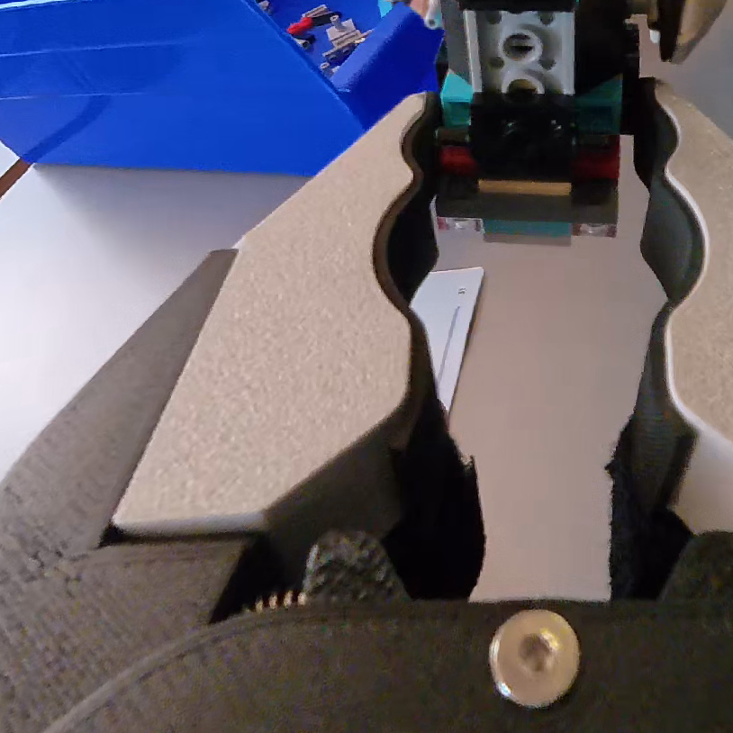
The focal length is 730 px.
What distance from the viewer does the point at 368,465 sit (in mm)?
75

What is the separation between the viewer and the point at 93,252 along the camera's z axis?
0.371 meters

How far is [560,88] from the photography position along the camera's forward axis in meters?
0.099

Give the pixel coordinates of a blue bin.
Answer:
[119,52]

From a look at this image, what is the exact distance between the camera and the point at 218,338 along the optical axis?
88 mm

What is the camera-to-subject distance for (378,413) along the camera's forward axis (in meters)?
0.077

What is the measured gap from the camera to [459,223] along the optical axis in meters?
0.127

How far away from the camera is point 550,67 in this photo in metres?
0.097
